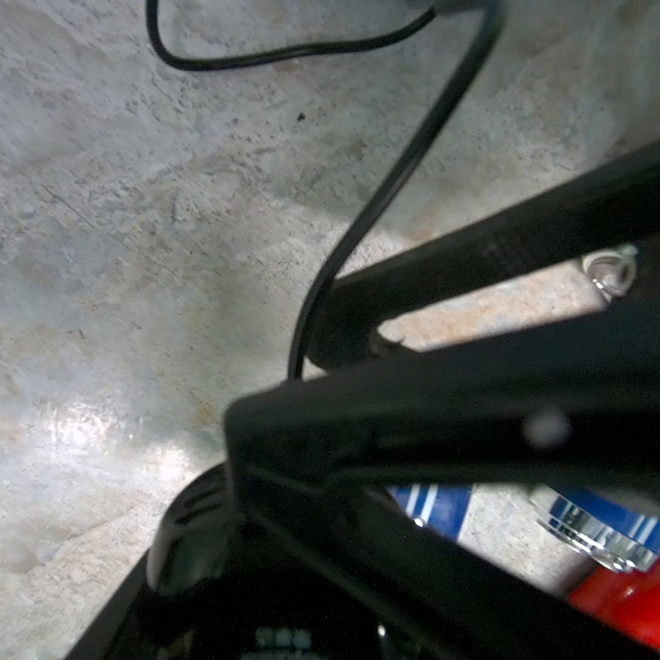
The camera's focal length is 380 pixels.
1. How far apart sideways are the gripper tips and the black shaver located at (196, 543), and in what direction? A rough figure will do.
Probably 0.02 metres left.
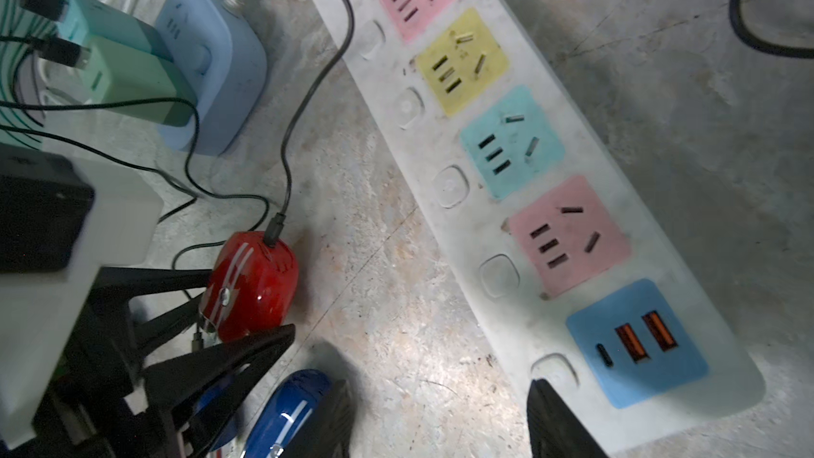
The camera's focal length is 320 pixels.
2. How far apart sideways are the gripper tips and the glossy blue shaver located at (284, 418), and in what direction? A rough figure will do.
Probably 0.09 metres left.
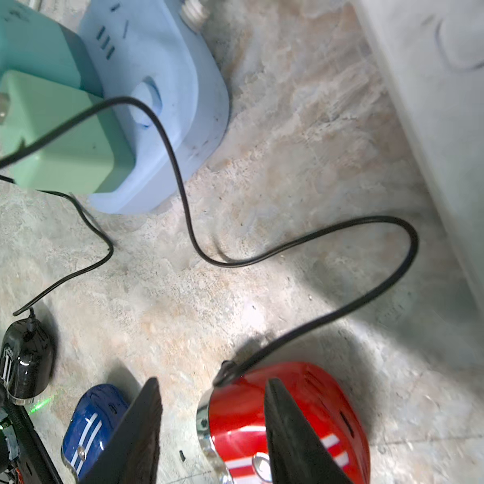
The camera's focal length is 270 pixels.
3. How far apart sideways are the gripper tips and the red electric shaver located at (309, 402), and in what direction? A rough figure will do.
Probably 0.04 metres right.
